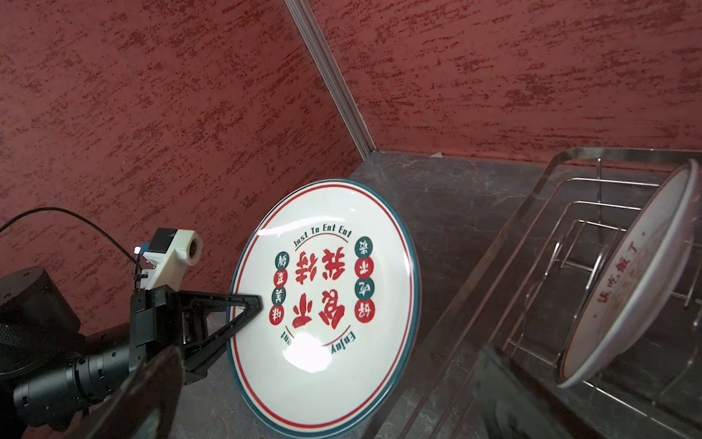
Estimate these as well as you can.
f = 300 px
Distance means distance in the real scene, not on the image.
Between the spot at pixel (194,324) and the spot at pixel (651,4), what's the distance? -> They're about 54.6cm apart.
What is the true 3D distance from the spot at pixel (130,344) to the spot at pixel (644,92)? -> Just about 59.5cm.
Camera-wise, the spot at pixel (651,4) or the spot at pixel (644,92), which is closer? -> I'd say the spot at pixel (651,4).
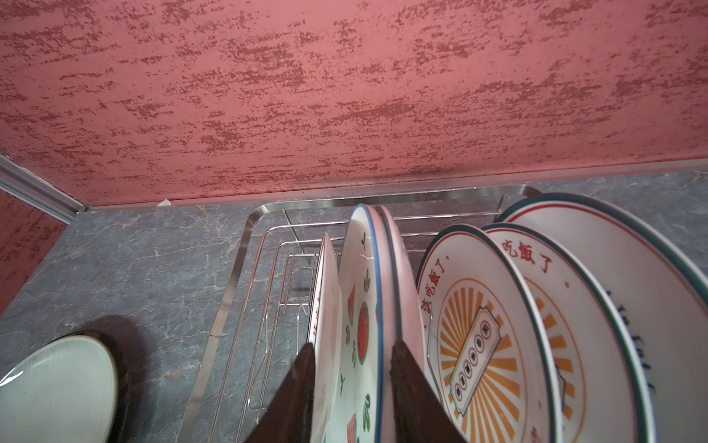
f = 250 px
Between the spot at pixel (201,299) and the spot at pixel (97,117), what's the distance? -> They're about 28.6cm apart.
What is the true 3D distance from the spot at pixel (489,286) to the spot at pixel (150,180)? -> Just about 56.7cm.
Camera-wise, the spot at pixel (409,38) or the spot at pixel (201,299), which is closer? -> I'd say the spot at pixel (409,38).
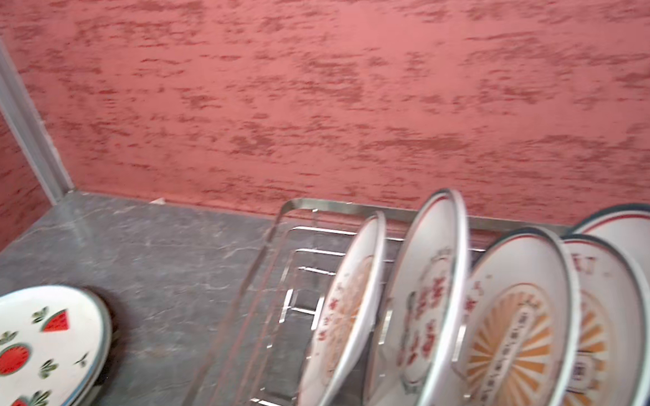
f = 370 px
Between the spot at pixel (84,40) and the spot at pixel (97,204), what's the distance? -> They're about 26.0cm apart.
What is the true 3D distance from the spot at pixel (222,209) to the spot at pixel (354,185)? -> Just about 23.3cm.
Camera-wise, the spot at pixel (222,209) or the spot at pixel (450,14), which is closer? -> I'd say the spot at pixel (450,14).
